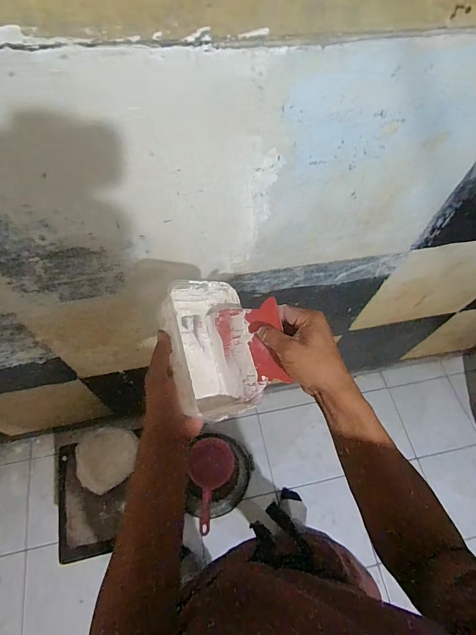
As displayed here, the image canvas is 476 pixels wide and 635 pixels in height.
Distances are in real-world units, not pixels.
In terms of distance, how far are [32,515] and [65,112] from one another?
4.387ft

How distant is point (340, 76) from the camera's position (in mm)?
388

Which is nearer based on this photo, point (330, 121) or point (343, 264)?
point (330, 121)

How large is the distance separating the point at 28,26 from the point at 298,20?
0.24 meters

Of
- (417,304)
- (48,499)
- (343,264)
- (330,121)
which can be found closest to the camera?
(330,121)

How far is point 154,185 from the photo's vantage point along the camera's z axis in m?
0.46

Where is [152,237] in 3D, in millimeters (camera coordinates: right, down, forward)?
(-132, -124, 545)

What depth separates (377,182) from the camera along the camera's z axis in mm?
542

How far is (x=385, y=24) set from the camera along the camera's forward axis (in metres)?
0.35

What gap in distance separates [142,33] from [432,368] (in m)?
1.62

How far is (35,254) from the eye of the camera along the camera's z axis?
525 mm

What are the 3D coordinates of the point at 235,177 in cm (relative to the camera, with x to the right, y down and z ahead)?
(-0.3, -19.0, 47.6)

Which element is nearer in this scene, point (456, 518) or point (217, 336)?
point (217, 336)

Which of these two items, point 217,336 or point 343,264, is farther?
point 343,264

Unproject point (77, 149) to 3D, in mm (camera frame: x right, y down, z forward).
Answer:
(-182, -190, 396)

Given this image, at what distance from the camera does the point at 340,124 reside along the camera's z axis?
1.445 ft

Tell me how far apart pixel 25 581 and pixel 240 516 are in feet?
2.32

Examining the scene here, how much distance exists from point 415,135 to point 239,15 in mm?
286

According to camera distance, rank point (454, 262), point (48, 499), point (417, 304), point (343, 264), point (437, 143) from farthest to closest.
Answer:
1. point (48, 499)
2. point (417, 304)
3. point (454, 262)
4. point (343, 264)
5. point (437, 143)

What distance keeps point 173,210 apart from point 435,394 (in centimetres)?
147.8

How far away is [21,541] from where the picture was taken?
1160mm

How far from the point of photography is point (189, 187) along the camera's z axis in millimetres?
476

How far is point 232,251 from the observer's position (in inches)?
24.54
